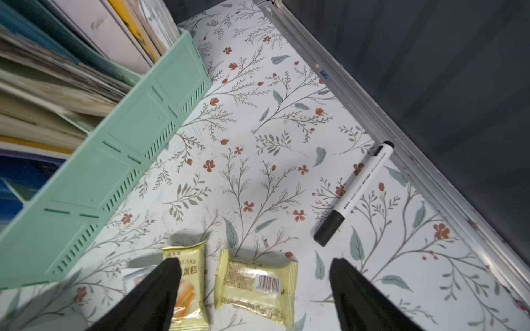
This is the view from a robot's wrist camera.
**Question:** sideways move needed to align with the black-capped marker @ (355,195) (cm)? Positive means left.
**Answer:** -11.0

**Question:** How far do the fingertips need to slide left or right to match up with the mint-green file organizer @ (115,160) (cm)? Use signs: + is left.
**Answer:** 17.6

**Question:** What's the distance from my viewpoint to the yellow packet @ (256,282) (cm)?
**Answer:** 20.5

**Question:** How far away along the pointing direction is the black-capped marker @ (355,195) from the gripper fingertips (cm)?
**Answer:** 11.0

**Question:** How far forward must the end effector still travel before its fingertips draw level with the mint-green file organizer @ (115,160) (cm)?
**Answer:** 14.1

